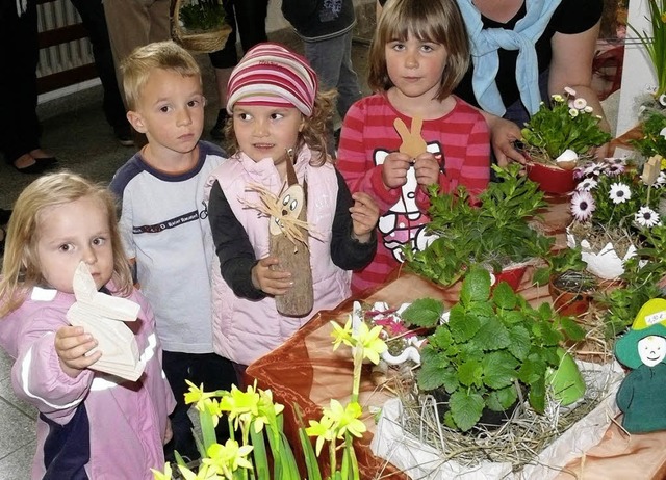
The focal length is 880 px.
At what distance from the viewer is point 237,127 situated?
2.03 meters

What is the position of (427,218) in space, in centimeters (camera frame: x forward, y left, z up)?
(221, -24, 5)

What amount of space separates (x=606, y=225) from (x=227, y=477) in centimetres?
102

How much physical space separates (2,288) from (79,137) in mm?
3666

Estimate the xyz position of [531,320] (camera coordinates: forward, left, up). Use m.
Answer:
(1.32, -0.30, -0.12)

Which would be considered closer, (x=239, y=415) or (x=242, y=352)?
(x=239, y=415)

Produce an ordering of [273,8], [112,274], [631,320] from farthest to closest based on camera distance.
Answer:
[273,8] > [112,274] > [631,320]

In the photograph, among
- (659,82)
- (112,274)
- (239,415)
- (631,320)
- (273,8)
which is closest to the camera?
(239,415)

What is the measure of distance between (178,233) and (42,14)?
3717 mm

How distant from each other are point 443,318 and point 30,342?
785 mm

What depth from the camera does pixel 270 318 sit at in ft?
6.80

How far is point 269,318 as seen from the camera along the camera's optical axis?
2.07 meters

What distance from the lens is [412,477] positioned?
1.29 m

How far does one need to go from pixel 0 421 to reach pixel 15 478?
33 cm

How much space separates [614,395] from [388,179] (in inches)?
33.7

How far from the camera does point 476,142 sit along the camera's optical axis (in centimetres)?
221

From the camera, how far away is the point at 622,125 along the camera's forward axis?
321 cm

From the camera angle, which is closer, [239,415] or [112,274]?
[239,415]

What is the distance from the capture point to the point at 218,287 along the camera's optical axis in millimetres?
2141

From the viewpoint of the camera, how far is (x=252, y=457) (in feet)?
4.61

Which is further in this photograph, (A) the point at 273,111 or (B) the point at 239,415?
(A) the point at 273,111

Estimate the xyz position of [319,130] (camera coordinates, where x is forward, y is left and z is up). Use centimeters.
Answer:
(212, 3, 26)

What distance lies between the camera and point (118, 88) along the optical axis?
4898 mm
